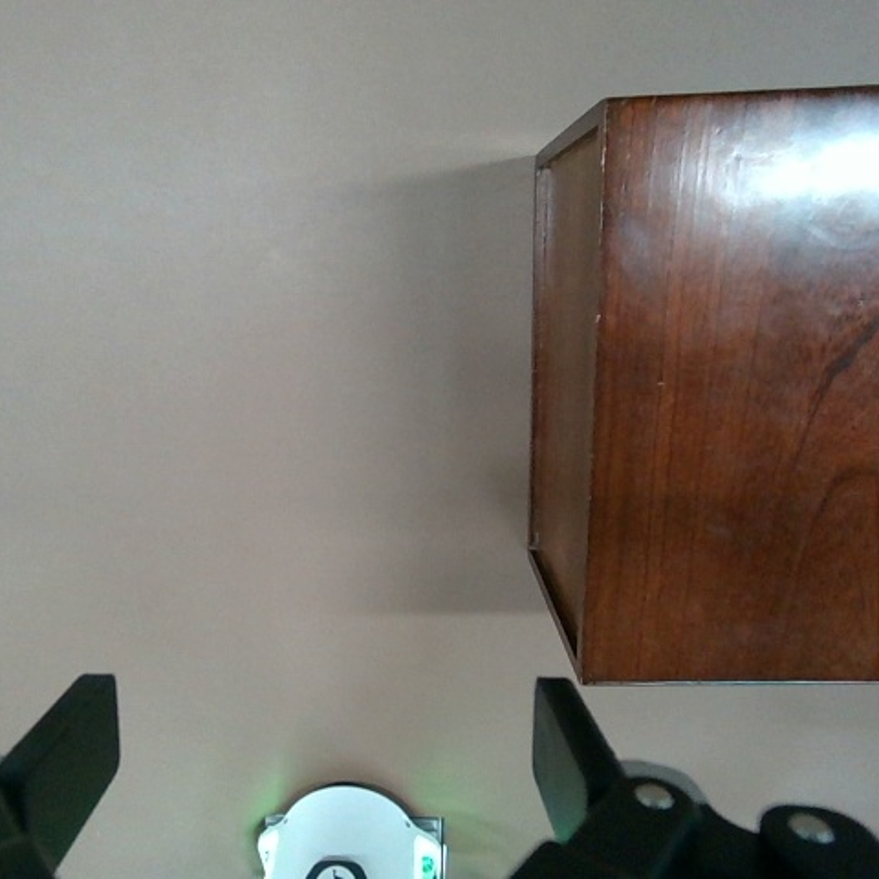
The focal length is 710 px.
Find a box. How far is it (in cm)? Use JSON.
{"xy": [748, 385], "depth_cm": 39.6}
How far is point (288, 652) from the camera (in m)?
0.692
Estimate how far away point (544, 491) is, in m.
0.574
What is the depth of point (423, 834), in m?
0.722
